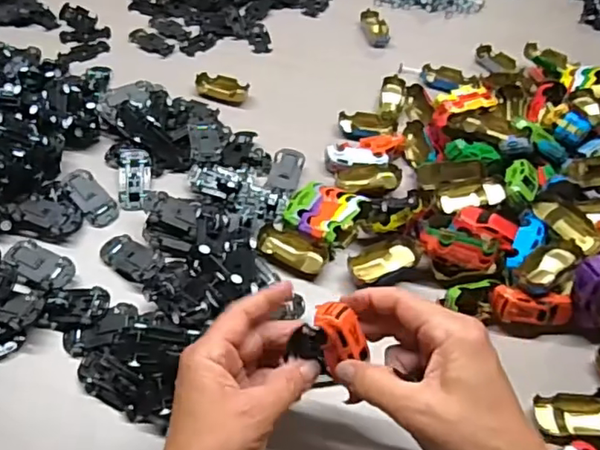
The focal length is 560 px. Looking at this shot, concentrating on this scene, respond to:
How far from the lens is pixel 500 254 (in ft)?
1.720

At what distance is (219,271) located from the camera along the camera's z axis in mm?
458

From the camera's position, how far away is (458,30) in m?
0.795

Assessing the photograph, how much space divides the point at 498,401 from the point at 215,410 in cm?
15.2

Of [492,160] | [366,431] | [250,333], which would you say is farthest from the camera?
[492,160]

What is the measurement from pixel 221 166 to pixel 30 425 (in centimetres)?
27.8

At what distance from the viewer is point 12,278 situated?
442 millimetres

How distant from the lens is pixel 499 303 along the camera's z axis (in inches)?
19.35

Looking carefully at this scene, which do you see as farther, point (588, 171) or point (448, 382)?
point (588, 171)

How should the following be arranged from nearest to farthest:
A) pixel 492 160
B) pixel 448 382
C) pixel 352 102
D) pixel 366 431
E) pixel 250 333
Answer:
pixel 448 382 → pixel 250 333 → pixel 366 431 → pixel 492 160 → pixel 352 102

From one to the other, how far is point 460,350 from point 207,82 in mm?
441

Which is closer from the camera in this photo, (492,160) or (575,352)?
(575,352)

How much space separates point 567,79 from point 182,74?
1.469 feet

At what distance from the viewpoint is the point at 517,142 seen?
587mm

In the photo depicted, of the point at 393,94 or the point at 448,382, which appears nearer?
the point at 448,382

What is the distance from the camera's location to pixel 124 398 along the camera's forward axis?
41.4 centimetres

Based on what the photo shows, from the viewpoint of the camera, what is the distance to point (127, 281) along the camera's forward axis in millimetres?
478

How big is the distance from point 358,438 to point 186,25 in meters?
0.548

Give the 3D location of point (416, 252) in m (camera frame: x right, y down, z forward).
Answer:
(0.099, 0.022, 0.513)

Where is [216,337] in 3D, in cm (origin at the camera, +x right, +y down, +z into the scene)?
(-5.4, 7.0, 35.6)

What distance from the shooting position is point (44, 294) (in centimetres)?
44.5

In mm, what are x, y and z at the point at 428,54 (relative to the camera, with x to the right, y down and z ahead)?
(166, -226, 742)

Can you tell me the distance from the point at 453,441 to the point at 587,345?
0.802 feet
